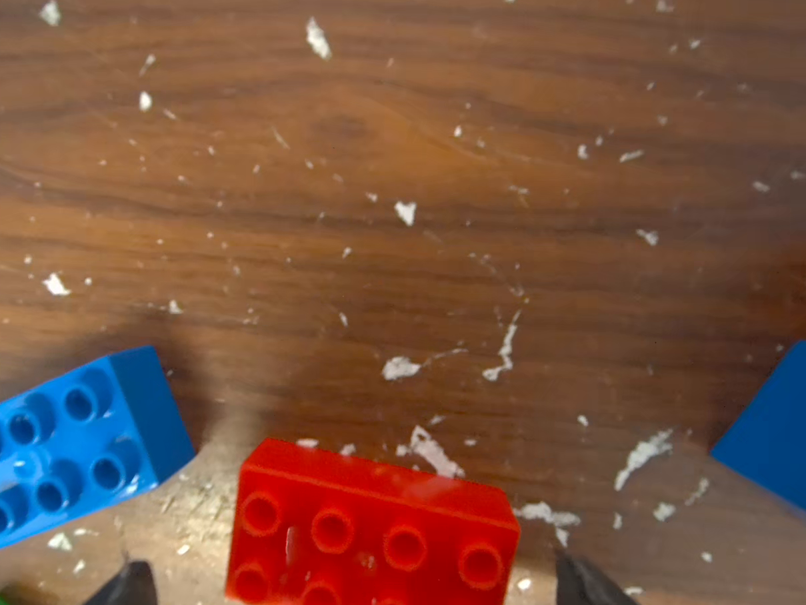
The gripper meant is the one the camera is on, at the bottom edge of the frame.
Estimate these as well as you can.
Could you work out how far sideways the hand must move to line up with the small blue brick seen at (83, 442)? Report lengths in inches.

left: 2.5

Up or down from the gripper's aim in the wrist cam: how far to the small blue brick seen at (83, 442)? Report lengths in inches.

up: 0.7

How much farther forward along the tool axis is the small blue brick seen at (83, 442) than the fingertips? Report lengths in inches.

0.9

